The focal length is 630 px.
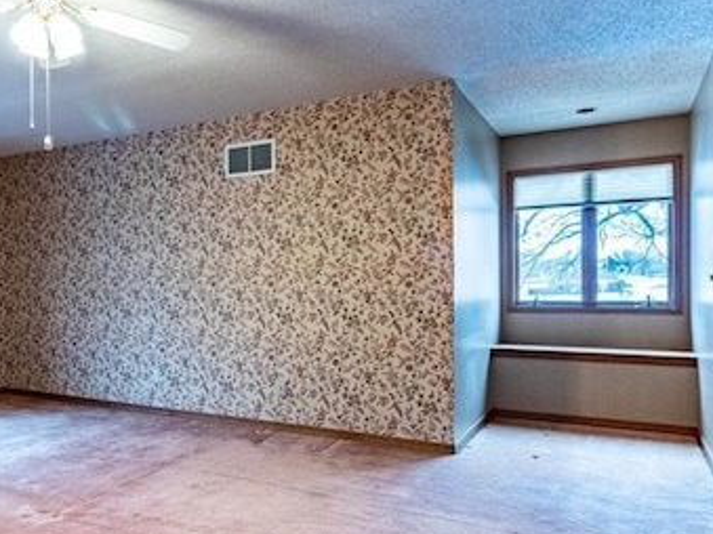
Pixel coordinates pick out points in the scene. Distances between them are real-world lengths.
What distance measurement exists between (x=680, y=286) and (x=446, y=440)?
8.50 ft

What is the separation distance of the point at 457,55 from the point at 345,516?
2719 millimetres

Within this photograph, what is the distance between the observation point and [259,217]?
5.02 meters

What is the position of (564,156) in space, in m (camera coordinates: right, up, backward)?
(1.78, 0.96, -6.04)

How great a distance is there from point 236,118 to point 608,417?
3.85 meters

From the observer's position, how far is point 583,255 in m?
6.01

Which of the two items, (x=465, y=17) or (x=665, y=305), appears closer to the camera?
(x=465, y=17)

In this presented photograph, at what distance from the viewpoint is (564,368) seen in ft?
18.2

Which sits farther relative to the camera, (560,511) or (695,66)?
(695,66)

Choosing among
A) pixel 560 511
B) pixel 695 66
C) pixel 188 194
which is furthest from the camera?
pixel 188 194

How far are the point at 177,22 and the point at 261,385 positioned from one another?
283cm

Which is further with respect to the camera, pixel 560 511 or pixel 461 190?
pixel 461 190

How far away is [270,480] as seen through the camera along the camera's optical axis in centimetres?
354

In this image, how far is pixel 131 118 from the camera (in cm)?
508

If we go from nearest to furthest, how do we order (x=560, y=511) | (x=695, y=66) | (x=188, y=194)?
(x=560, y=511) → (x=695, y=66) → (x=188, y=194)

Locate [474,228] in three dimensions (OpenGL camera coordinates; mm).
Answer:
(859, 287, -5078)

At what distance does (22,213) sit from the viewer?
6.10m

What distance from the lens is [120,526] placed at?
2.73 meters

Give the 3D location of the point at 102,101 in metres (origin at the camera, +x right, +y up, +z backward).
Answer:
(-1.93, 1.25, -4.57)

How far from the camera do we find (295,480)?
3567mm

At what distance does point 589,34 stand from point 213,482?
3240 mm

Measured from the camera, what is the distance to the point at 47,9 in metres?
2.54

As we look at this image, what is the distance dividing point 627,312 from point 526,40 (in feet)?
9.57
